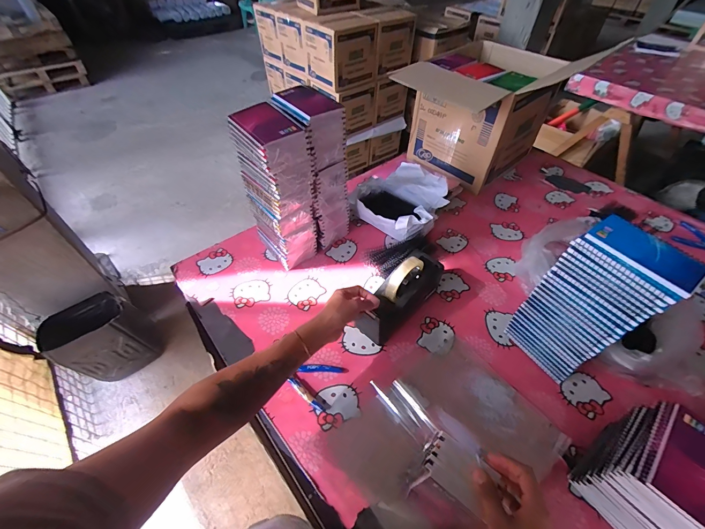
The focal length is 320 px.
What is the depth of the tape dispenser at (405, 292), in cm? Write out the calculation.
Endpoints: (435, 258), (364, 334)
Real size ≈ 21.4 cm
Apparent size = √((435 − 364)² + (334 − 258)²) = 104 px
Distance from the camera = focal length × real size ÷ apparent size = 320 × 21.4 ÷ 104 = 65.8 cm
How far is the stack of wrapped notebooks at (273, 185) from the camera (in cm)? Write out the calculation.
Endpoints: (258, 103), (301, 263)
Real size ≈ 35.9 cm
Apparent size = √((301 − 258)² + (263 − 103)²) = 166 px
Distance from the camera = focal length × real size ÷ apparent size = 320 × 35.9 ÷ 166 = 69.2 cm
